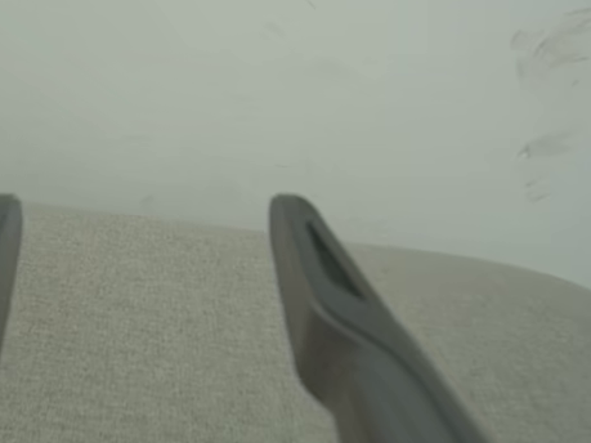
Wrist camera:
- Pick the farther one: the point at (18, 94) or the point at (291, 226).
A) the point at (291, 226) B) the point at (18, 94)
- B)
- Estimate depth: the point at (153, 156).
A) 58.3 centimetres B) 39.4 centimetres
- A)
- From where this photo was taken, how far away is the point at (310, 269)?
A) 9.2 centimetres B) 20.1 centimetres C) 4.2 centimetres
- A)
